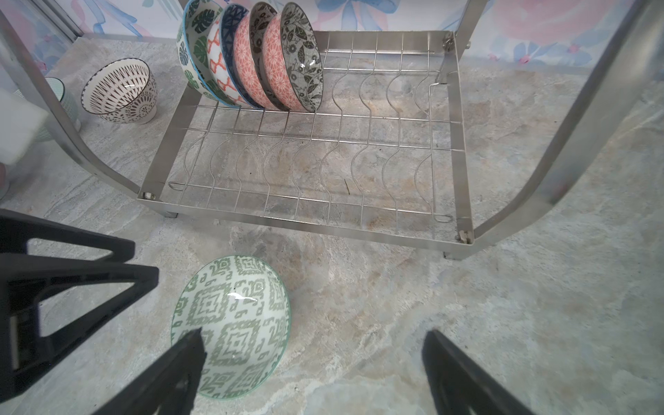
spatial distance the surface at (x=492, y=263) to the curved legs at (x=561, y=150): 18 cm
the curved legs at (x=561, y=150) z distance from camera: 13 cm
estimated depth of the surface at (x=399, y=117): 36 cm
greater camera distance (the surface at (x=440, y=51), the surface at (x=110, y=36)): the surface at (x=110, y=36)
